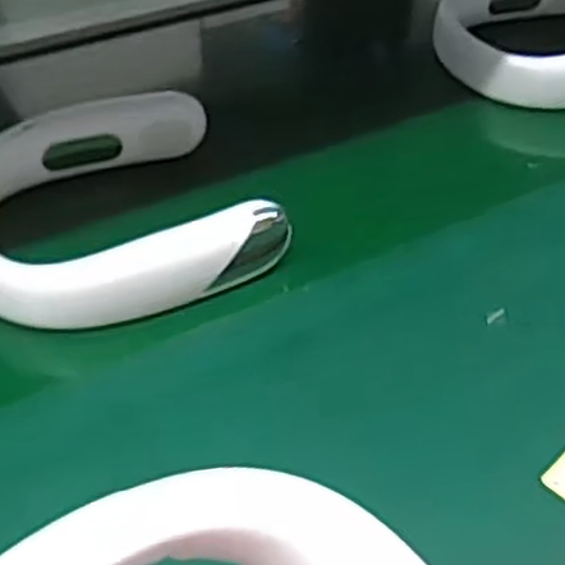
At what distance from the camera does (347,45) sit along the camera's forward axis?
193.9 centimetres

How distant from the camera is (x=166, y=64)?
71.89 inches

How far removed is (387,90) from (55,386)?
4.827 feet

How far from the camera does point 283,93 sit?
2.060 meters

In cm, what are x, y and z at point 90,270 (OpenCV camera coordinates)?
(-12.0, -0.8, 55.1)

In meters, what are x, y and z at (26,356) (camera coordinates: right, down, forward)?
(-0.156, 0.045, 0.535)

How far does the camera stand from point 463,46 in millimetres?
800

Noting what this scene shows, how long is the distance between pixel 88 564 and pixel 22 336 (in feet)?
1.182

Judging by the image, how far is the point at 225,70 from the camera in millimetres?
2083

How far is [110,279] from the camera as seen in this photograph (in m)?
0.552

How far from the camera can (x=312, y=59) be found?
2033 mm

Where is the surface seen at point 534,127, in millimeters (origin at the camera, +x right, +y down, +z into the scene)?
(238, -146, 840)

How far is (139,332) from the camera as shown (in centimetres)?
54.4

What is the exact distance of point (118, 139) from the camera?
65.5 centimetres
